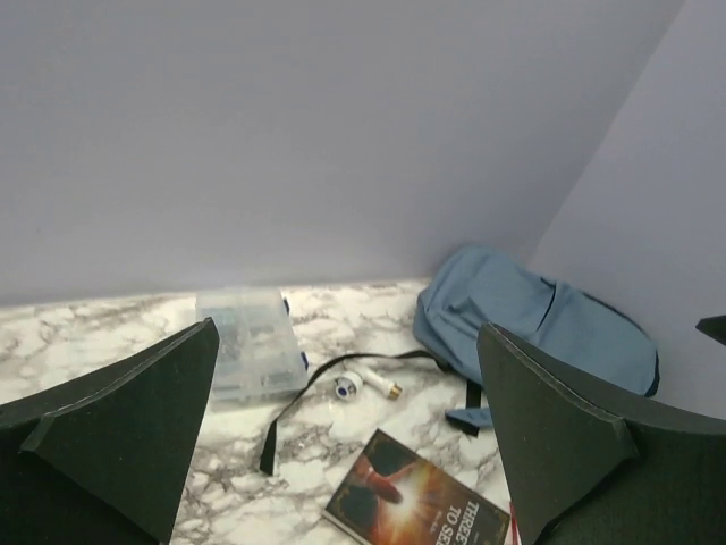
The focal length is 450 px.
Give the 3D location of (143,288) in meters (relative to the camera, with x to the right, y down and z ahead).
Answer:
(-0.366, 0.018, 0.725)

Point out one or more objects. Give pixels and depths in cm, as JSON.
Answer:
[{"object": "bag", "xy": [533, 324], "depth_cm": 76.0}]

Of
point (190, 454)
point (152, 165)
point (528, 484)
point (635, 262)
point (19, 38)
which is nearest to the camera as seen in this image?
point (528, 484)

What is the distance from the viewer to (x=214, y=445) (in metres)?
0.56

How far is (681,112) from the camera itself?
2.554 ft

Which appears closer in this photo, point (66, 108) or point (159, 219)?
point (66, 108)

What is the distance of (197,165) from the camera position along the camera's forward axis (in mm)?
624

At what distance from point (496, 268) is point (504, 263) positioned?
0.03m

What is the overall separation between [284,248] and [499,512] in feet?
1.72

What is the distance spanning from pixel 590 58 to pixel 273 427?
0.79 m

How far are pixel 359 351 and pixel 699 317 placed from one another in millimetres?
601

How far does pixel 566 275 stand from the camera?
39.76 inches

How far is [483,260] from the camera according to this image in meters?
0.90

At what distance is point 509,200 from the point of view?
0.93 m

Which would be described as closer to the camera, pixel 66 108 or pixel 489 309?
pixel 66 108

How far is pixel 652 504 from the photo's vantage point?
6.2cm

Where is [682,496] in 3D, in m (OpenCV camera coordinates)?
(0.041, 0.028, 0.057)

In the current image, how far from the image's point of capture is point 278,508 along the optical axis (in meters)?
0.52
